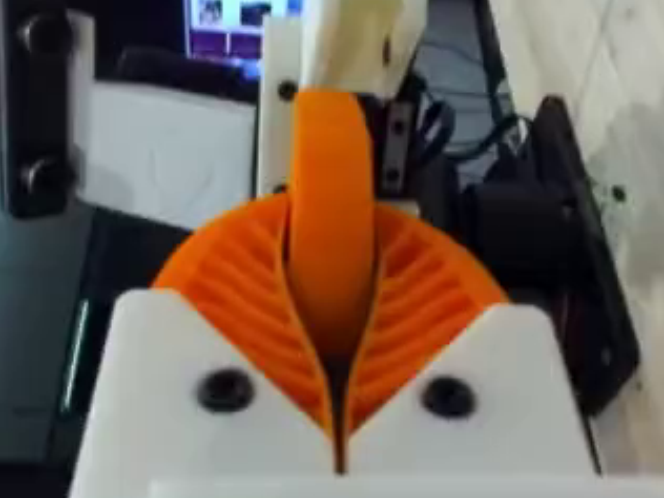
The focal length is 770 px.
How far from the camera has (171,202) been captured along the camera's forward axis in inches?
13.13

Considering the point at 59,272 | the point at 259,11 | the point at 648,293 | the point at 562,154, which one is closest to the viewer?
the point at 648,293

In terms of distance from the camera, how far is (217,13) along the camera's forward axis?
239.7 cm

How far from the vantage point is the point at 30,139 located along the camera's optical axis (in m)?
0.339

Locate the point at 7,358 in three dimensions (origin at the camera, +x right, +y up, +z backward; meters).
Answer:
(-1.223, -0.409, -2.921)

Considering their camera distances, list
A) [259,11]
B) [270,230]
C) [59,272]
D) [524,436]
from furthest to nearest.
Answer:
[59,272] → [259,11] → [270,230] → [524,436]

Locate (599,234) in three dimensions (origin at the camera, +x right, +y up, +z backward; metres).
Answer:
(0.152, 0.009, -0.440)

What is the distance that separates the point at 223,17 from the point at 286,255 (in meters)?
2.372

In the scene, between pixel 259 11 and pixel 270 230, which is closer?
pixel 270 230

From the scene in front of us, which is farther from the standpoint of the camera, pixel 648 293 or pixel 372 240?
pixel 648 293

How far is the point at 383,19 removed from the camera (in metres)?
0.242

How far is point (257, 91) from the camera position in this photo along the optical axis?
0.353 meters

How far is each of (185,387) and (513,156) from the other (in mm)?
470

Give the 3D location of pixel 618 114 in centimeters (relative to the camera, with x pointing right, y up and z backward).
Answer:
(16.1, 7.6, -42.8)

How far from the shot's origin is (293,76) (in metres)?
0.287

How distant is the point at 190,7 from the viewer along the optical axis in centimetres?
237.4

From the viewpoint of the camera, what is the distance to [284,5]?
2360mm

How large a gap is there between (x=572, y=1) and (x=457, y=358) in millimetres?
414

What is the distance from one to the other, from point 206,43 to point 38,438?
1.541m

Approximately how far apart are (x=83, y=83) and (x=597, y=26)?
0.306 meters

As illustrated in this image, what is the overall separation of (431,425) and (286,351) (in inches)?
1.26

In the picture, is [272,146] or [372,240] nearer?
[372,240]

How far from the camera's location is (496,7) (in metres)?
0.663
